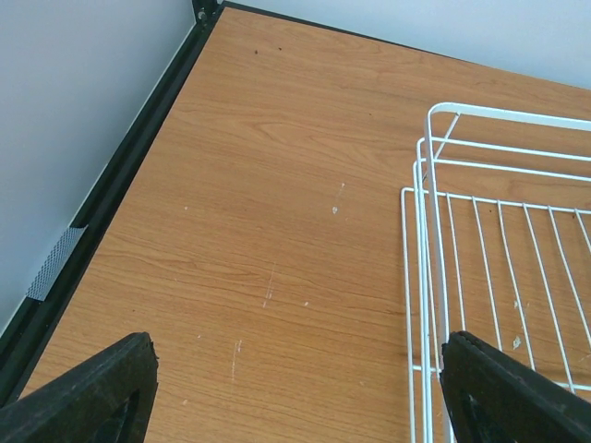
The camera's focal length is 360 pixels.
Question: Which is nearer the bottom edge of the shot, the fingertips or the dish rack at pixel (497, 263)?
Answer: the fingertips

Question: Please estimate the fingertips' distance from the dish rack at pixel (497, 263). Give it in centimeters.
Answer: 35.9

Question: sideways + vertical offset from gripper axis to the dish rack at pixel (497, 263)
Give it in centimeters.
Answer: right: 21.3, down: 12.8

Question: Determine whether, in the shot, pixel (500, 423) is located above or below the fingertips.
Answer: below

